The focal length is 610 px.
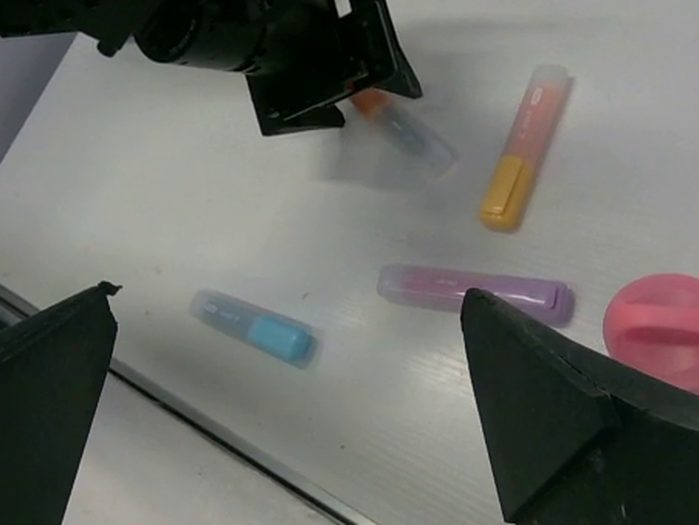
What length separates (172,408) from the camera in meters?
0.466

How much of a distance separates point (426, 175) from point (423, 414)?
0.538ft

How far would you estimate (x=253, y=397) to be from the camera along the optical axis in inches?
17.09

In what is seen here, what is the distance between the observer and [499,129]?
41.8cm

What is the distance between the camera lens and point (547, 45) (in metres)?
0.424

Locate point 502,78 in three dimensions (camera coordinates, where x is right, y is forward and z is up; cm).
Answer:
(10.9, 43.2, 13.1)

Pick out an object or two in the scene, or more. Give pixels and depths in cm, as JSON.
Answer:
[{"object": "pink-capped bottle", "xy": [671, 333], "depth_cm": 20.4}]

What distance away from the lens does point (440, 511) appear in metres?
0.346

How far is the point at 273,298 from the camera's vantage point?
1.504ft

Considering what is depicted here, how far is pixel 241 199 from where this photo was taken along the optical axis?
0.514 m

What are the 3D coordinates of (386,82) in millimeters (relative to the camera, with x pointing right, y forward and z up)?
(23, 376, 112)

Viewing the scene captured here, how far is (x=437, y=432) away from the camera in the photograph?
36.3cm

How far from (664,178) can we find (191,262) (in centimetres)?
35.6

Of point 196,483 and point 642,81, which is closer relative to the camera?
point 642,81

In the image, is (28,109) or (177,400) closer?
(177,400)

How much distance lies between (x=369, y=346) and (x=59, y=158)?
49.1 cm

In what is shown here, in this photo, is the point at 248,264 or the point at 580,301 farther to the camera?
the point at 248,264

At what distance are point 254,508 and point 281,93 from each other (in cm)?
26.9
